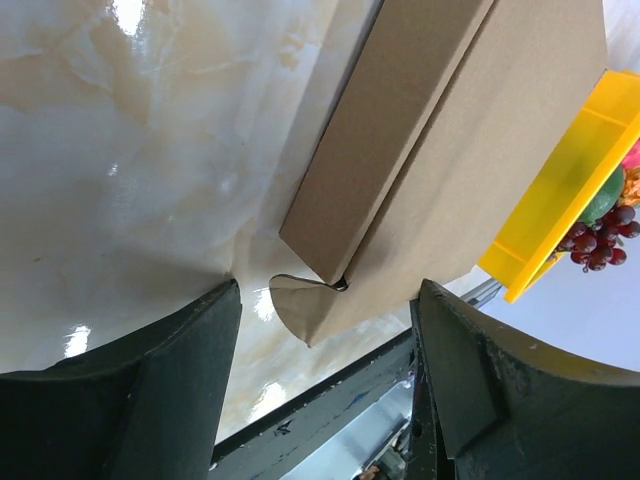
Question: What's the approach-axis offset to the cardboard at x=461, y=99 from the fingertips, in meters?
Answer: Approx. 0.027 m

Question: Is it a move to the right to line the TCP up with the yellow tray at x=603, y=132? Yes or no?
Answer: Yes

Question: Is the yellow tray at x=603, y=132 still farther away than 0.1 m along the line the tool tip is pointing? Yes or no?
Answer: Yes

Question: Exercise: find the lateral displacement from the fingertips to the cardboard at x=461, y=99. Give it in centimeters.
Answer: 4.0 cm right

